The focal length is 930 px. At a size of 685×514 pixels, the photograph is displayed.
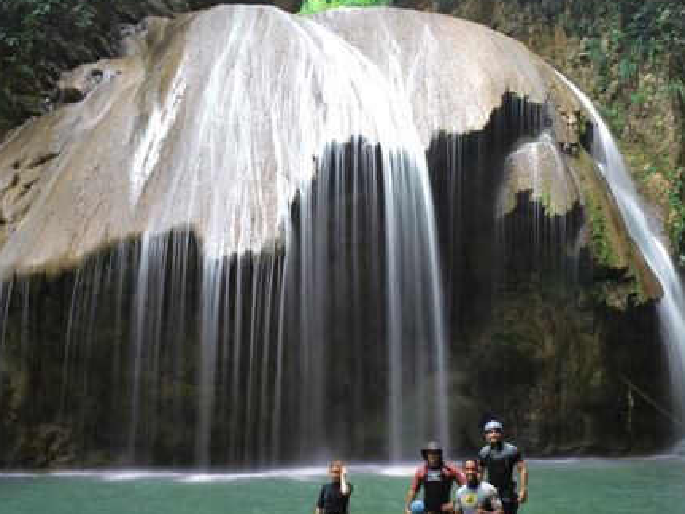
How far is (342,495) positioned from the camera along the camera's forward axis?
747 cm

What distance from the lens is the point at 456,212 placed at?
52.3 feet

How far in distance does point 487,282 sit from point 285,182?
414cm

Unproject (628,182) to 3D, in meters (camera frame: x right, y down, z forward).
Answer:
(5.82, -1.52, 19.06)

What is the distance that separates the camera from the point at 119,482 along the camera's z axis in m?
12.3

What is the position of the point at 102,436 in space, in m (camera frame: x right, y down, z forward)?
(-3.70, 2.77, 14.34)

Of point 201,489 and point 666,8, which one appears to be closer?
point 201,489

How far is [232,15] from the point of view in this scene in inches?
699

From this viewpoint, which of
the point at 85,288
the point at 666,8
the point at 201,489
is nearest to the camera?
the point at 201,489

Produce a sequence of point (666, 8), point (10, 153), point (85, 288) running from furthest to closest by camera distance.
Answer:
point (666, 8)
point (10, 153)
point (85, 288)

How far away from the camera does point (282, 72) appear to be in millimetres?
16480

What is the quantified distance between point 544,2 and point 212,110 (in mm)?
10880

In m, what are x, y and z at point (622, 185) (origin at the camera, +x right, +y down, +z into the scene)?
(5.64, -1.44, 18.87)

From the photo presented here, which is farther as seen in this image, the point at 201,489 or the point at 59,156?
the point at 59,156

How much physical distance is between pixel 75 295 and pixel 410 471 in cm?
567

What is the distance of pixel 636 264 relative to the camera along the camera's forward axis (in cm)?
1620

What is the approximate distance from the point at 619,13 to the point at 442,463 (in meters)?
16.9

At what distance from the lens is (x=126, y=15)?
20.3 m

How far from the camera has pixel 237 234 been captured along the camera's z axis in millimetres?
13711

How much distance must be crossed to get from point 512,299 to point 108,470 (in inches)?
286

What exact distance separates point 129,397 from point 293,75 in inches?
245

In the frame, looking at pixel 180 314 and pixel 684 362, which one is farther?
pixel 684 362

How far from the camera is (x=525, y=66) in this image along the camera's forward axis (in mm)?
17784
